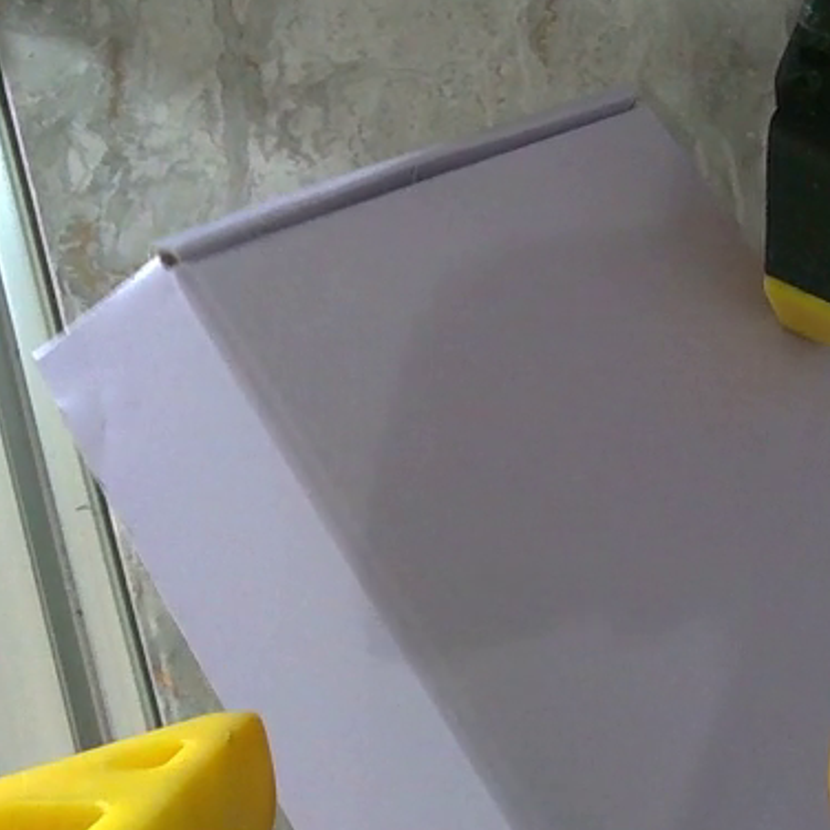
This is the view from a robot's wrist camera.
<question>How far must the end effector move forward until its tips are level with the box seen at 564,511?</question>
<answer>3.5 inches</answer>
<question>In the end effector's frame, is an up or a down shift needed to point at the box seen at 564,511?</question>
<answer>down</answer>
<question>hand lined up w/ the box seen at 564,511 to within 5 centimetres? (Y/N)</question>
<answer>Y</answer>
